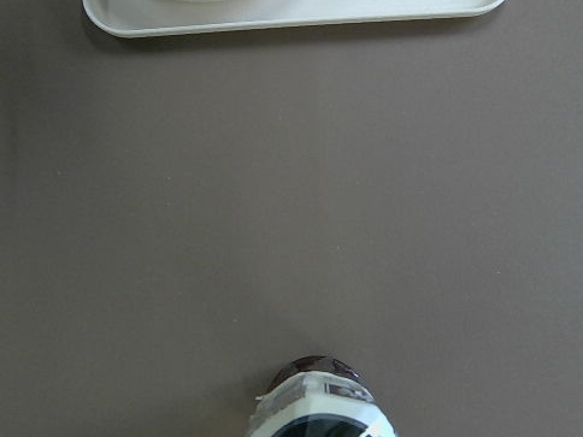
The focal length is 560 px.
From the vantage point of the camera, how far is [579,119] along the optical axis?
37.8cm

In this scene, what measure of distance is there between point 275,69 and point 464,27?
0.136 meters

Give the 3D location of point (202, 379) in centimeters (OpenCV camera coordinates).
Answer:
(-5.6, 10.2, 35.4)

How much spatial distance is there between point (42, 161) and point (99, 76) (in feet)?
0.237

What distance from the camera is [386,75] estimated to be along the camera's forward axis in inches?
15.21

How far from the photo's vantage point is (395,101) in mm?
383

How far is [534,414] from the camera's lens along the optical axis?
34.7cm

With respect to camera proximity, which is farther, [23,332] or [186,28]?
[186,28]

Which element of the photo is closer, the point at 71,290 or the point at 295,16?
the point at 71,290

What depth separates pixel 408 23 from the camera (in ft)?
1.287

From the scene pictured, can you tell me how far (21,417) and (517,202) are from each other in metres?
0.348

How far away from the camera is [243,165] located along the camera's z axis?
0.377m

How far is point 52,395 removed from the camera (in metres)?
0.353

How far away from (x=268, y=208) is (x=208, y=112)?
80 mm

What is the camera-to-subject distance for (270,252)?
367 mm

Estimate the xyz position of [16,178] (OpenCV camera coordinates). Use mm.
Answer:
(-191, -27, 378)

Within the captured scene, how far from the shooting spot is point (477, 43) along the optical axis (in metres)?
0.389

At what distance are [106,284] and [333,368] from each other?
0.513 feet

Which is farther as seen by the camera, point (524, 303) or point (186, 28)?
point (186, 28)

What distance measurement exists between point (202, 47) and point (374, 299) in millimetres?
211

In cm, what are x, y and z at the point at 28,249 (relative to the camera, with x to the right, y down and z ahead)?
(-17.7, 2.1, 37.0)
